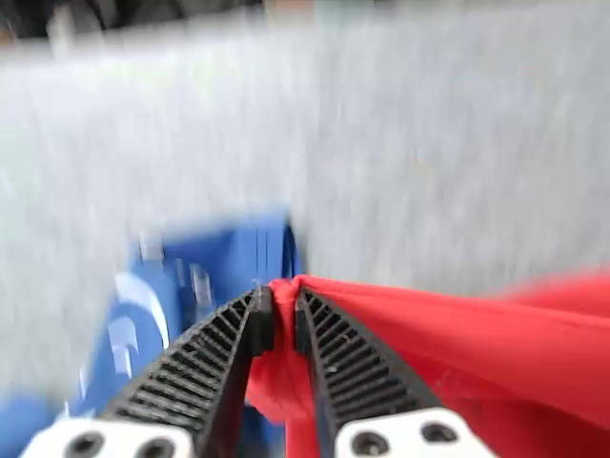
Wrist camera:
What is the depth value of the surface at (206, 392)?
Roughly 87 mm.
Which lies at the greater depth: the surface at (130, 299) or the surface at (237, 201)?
The surface at (237, 201).
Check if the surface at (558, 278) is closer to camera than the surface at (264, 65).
Yes.
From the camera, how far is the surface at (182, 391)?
Roughly 87 mm.
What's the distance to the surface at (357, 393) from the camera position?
Roughly 86 mm.
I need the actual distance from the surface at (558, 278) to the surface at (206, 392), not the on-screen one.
Roughly 219 mm.
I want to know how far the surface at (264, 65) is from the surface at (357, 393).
Roughly 356 mm.
